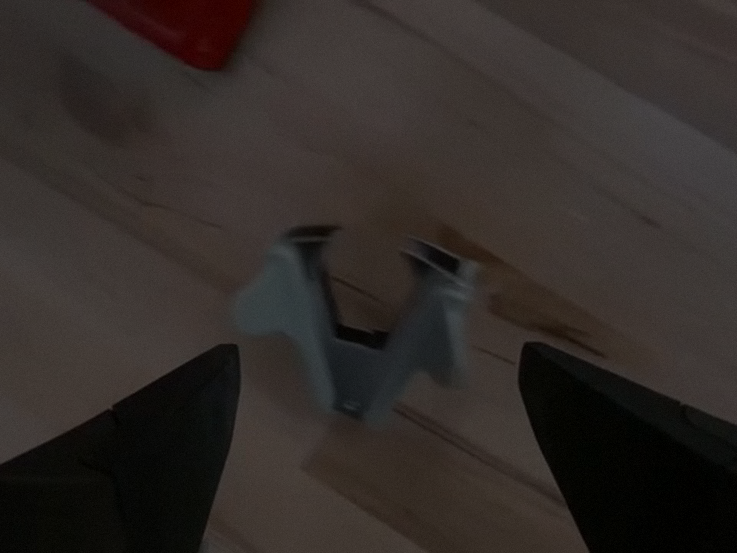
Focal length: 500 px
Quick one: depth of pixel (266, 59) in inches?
Approximately 4.7 inches.
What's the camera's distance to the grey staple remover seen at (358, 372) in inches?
Approximately 4.7 inches.
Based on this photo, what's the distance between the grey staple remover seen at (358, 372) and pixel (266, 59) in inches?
Approximately 3.1 inches.
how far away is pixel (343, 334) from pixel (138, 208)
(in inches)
Approximately 2.8 inches.
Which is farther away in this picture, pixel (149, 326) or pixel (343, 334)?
Pixel (149, 326).
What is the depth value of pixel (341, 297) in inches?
Approximately 5.3 inches.
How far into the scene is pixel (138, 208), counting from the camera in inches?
Approximately 5.5 inches.
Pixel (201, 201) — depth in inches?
Approximately 5.3 inches.
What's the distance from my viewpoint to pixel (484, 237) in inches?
Approximately 4.8 inches.
